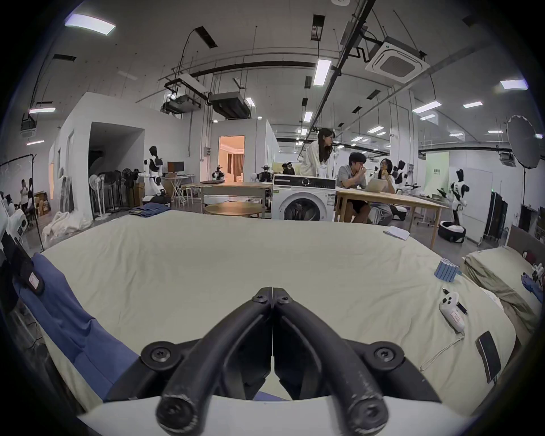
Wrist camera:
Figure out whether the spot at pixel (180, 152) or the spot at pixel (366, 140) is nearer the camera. spot at pixel (180, 152)
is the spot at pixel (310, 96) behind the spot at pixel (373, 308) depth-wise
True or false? true
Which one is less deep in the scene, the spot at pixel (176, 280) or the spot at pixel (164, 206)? spot at pixel (176, 280)
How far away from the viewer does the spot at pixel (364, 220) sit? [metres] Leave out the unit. 2.02
